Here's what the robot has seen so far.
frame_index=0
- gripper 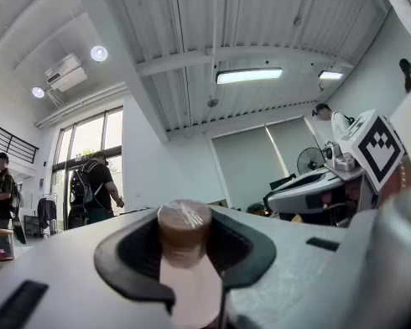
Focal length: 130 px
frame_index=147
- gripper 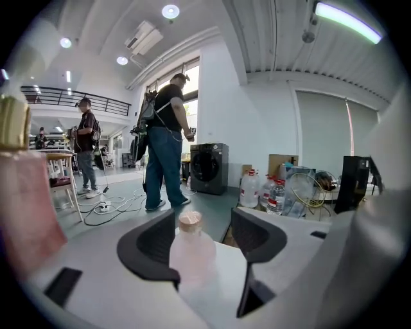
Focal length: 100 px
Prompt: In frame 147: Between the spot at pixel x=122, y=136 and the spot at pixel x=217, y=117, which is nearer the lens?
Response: the spot at pixel x=217, y=117

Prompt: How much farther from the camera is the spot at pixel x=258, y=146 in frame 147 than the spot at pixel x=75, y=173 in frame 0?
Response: 0.82 m

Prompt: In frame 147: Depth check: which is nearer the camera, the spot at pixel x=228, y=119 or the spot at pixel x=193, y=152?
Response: the spot at pixel x=193, y=152

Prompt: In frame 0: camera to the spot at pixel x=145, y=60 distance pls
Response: 1.24 m

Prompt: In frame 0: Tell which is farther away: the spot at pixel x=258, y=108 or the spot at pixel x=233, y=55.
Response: the spot at pixel x=258, y=108

